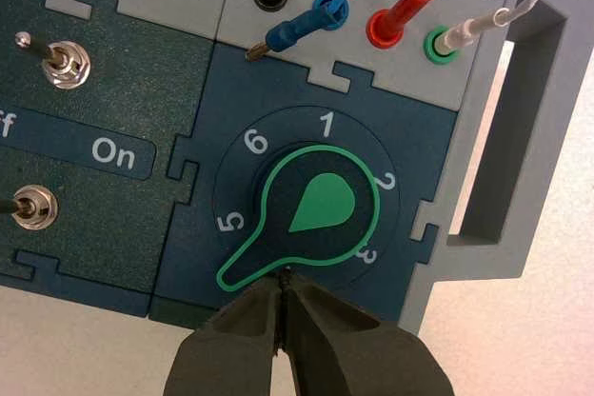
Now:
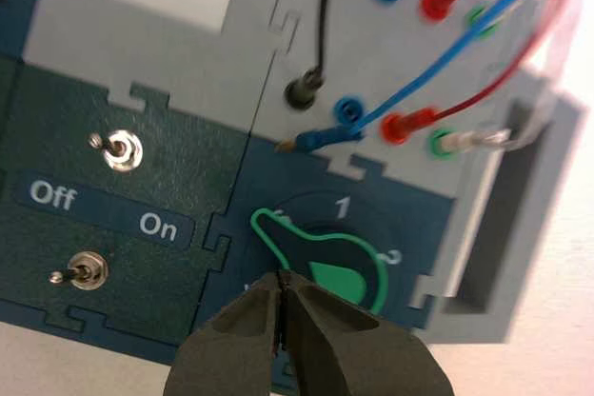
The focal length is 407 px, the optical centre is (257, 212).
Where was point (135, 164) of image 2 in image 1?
[82, 80]
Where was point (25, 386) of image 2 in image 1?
out of view
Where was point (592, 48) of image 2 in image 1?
out of view
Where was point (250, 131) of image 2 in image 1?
[215, 37]
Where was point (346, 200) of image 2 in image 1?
[331, 116]
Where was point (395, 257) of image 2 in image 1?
[390, 181]
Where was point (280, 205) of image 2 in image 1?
[254, 123]
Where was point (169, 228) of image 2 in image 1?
[126, 155]
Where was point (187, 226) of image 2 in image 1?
[146, 151]
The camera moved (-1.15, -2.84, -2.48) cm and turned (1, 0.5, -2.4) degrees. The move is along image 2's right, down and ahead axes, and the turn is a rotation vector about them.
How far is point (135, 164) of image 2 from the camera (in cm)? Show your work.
In image 1: (82, 80)
Lens distortion: small
Corrected for the turn = (82, 80) rotated by (-1, -0.5, 2.4) degrees = (84, 80)
Parallax in y = 80 - 164 = -84 px
Pixels from centre = 80 - 212 = -132 px
Depth = (focal length * move down - pixels from centre * move ahead) / parallax = (407 * (-2.84) - (-132) * (-2.48)) / (-84) = (-1155.88 - 327.36) / (-84) = -1483.24 / (-84) = 17.7 cm
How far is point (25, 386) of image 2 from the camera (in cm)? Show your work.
In image 1: out of view, so can't triangulate
Estimated depth ~ 26.5 cm
